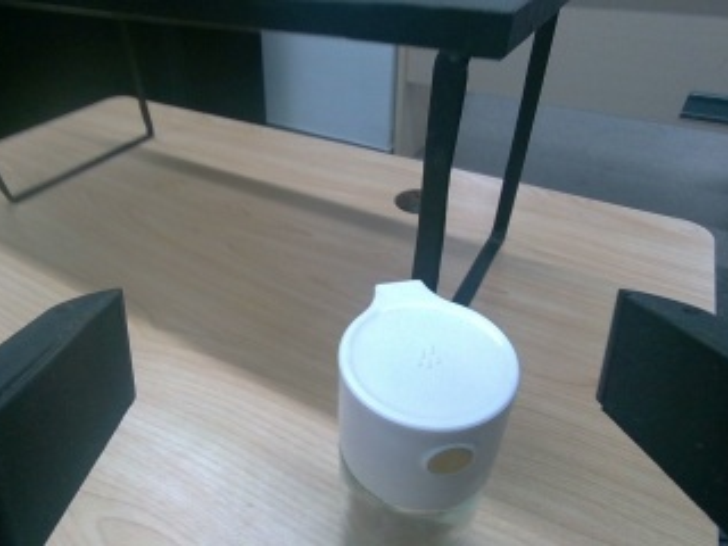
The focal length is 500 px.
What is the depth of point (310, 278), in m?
0.51
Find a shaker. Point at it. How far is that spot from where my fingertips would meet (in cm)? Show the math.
Where the fingertips would meet: pixel (359, 301), depth ≈ 11.2 cm
Shaker: pixel (428, 410), depth ≈ 18.9 cm
Forward = object depth − fingertip depth = 18.9 − 11.2 = 7.7 cm
Right of the fingertips ≈ 3.3 cm
Down from the fingertips ≈ 4.6 cm
Distance = √(forward² + right² + down²) = √(7.7² + 3.3² + 4.6²) = 9.6 cm
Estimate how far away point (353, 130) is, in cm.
208.5
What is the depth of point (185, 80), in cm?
183.0
